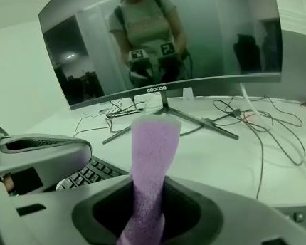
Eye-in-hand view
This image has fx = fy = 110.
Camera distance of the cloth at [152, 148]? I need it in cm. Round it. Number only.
10
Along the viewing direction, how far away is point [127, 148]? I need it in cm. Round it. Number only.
24
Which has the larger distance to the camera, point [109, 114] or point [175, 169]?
point [109, 114]
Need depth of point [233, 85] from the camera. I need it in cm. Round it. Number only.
33
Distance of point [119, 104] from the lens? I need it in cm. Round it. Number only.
58
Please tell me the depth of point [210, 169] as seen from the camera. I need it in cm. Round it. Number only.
15
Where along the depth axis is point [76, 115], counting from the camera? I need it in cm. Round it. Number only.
64
